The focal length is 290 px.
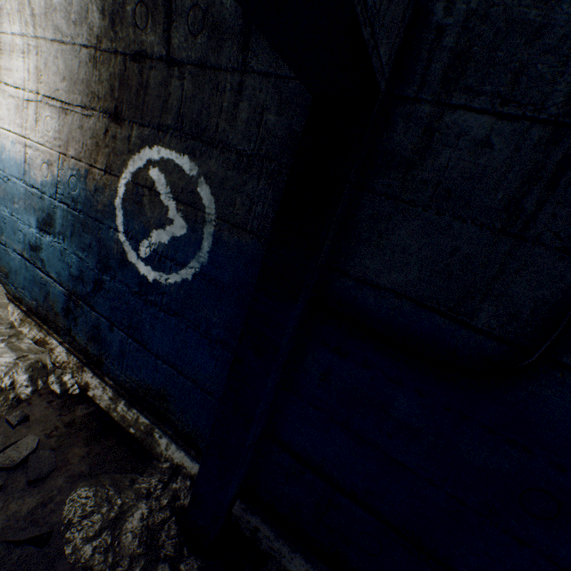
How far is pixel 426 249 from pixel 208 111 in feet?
4.01

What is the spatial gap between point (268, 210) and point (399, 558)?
5.55 feet

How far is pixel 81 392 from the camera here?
215 cm

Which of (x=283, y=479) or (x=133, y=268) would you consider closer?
(x=283, y=479)

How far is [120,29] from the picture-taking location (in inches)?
62.0

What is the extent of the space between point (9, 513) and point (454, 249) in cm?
235

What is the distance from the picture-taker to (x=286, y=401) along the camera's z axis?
1447 mm

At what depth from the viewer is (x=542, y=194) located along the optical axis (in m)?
0.91

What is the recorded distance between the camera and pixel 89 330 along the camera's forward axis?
7.09ft

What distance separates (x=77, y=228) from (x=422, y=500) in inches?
103

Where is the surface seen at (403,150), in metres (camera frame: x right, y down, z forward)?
(0.44, -0.50, 1.06)

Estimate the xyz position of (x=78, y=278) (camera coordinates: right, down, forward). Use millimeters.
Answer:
(-1557, -50, 2143)

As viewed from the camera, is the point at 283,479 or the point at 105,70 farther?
the point at 105,70

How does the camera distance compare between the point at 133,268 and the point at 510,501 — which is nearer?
the point at 510,501

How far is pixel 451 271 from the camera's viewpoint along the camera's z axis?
105cm

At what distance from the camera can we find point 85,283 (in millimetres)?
2107

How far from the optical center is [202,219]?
1536mm

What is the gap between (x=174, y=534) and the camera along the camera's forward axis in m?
1.47

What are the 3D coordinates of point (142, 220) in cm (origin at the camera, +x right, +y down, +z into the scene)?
(-88, -40, 175)

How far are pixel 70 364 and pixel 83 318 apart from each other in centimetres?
41

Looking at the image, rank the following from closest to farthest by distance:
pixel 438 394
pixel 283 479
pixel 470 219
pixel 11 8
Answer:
pixel 470 219
pixel 438 394
pixel 283 479
pixel 11 8

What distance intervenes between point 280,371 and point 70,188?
199 cm

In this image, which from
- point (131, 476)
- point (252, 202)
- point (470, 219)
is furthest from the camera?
point (131, 476)
